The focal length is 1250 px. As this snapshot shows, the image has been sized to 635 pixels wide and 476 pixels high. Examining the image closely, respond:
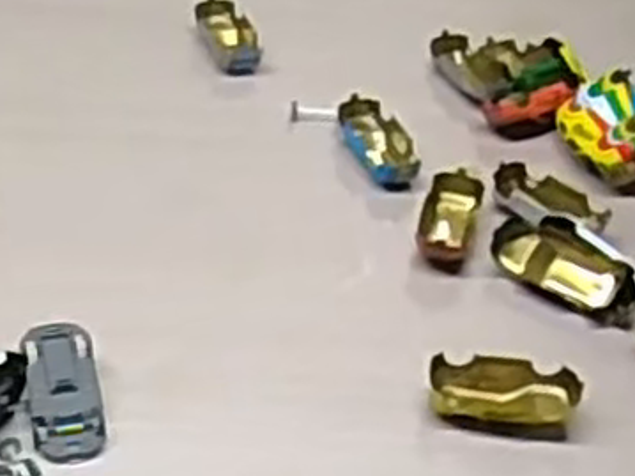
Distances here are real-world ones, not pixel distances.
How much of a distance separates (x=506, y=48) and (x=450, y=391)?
29.9cm

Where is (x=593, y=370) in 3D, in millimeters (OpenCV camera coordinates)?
(123, 60, 569)

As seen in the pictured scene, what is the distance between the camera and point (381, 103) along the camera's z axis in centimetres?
71.8

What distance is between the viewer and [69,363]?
525 millimetres

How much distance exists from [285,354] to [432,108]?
218mm

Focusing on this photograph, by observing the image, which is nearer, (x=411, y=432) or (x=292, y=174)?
(x=411, y=432)

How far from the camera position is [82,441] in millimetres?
508

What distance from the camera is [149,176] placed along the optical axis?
66.0 cm

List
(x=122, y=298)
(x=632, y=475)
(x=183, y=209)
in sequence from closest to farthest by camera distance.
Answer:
(x=632, y=475) < (x=122, y=298) < (x=183, y=209)

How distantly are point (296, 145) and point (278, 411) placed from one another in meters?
0.198

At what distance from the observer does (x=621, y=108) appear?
2.260 feet

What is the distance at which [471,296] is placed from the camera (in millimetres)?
613

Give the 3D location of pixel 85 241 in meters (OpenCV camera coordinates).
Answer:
(-0.115, 0.002, 0.610)

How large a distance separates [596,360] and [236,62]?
0.974 feet

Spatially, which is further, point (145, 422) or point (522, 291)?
point (522, 291)

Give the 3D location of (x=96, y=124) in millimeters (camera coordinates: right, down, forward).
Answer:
(-123, -63, 685)

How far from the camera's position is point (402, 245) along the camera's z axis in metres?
0.636

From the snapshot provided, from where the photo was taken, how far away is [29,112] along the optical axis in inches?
27.00

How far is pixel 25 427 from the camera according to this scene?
506 millimetres

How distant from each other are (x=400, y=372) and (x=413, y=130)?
189 millimetres

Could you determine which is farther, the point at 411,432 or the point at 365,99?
the point at 365,99

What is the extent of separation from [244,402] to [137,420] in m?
0.049

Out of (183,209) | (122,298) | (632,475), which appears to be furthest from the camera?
(183,209)
